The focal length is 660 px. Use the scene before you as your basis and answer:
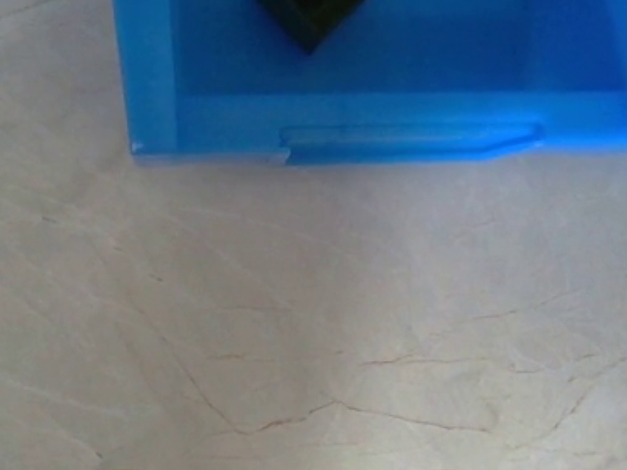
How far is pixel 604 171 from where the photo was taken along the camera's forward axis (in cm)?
25.5

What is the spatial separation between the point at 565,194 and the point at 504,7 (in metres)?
0.072

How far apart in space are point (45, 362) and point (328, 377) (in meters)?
0.096

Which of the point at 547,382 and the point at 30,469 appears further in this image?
the point at 547,382

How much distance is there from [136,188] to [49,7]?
0.212 feet

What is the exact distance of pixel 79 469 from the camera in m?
0.211

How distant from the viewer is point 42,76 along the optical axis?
211mm

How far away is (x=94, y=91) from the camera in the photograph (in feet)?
0.703

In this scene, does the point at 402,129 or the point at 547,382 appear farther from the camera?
the point at 547,382

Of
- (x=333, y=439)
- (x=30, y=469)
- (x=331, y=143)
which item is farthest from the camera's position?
(x=333, y=439)

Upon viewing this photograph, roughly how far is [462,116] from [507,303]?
9.1 cm

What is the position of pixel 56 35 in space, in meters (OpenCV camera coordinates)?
(-0.084, -0.065, 0.212)

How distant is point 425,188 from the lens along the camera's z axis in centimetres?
23.9

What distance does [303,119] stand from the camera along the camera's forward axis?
17.3 centimetres

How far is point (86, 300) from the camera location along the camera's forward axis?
0.213m

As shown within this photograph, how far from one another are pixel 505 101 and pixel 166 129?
94 millimetres

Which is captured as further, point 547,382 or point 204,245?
point 547,382

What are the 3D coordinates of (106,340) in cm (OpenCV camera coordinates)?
(-6.9, 3.5, 21.4)

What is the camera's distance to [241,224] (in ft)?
0.736

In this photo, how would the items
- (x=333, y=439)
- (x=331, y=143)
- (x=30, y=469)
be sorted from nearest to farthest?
(x=331, y=143)
(x=30, y=469)
(x=333, y=439)

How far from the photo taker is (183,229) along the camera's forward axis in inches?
8.66

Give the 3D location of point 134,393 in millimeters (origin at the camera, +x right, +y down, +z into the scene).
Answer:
(-60, 53, 216)

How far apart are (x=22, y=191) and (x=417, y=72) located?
0.140 meters
